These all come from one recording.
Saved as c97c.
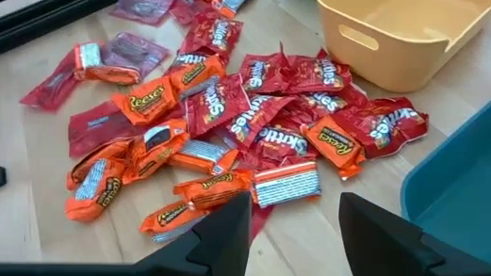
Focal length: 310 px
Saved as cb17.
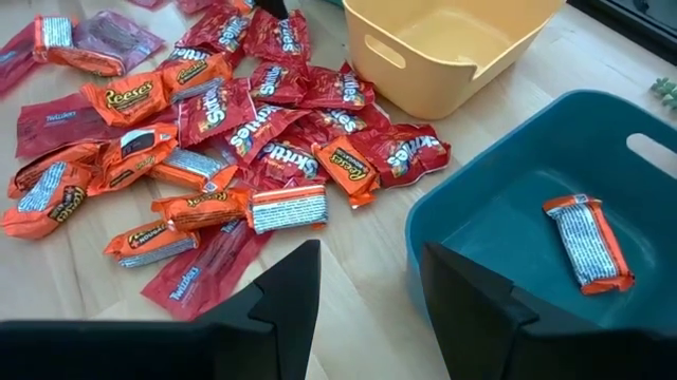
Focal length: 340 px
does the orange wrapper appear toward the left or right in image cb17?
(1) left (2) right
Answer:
(1)
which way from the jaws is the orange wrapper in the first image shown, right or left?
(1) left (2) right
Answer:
(2)
